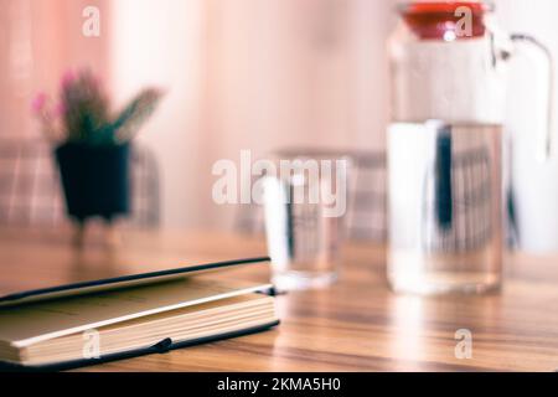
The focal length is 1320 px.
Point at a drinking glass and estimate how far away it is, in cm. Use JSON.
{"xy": [305, 217], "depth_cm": 113.3}
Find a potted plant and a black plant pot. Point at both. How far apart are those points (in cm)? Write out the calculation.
Potted plant: at (93, 145), depth ≈ 147.3 cm
Black plant pot: at (94, 180), depth ≈ 147.7 cm
Offset in the image plane ≈ 3.9 cm
Depth offset = 147.7 − 147.3 = 0.4 cm
Total distance = √(offset in the image plane² + depth offset²) = √(3.9² + 0.4²) = 3.9 cm
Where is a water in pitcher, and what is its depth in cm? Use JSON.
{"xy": [445, 207], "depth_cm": 105.0}
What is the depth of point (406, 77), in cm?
107.5
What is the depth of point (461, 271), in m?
1.067
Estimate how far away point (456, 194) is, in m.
1.051
